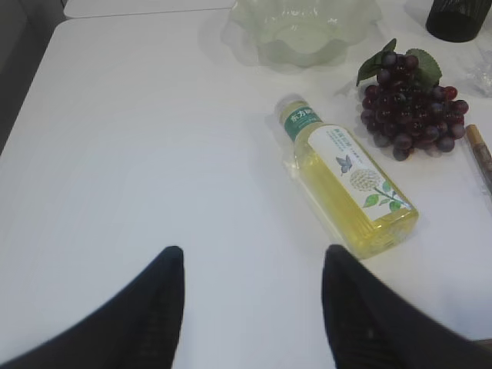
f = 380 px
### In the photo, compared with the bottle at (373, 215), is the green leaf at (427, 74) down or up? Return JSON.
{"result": "up"}

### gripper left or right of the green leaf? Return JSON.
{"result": "left"}

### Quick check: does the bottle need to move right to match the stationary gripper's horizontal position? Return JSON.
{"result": false}

